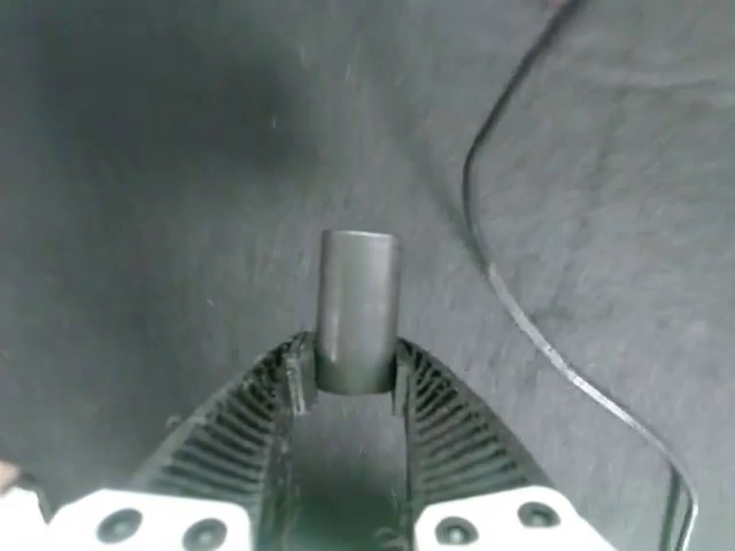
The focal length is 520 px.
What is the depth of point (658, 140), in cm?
17.2
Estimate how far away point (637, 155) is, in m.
0.174
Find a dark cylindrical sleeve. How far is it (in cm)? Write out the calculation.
Location: (357, 304)
Endpoints: (352, 395), (362, 231)
Span in pixels = sqrt((362 - 352)^2 + (395 - 231)^2) = 164 px
True span ≈ 3.8 cm
Depth = focal length * true span / span in pixels = 520 * 3.8 / 164 = 12.0 cm
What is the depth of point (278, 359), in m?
0.116
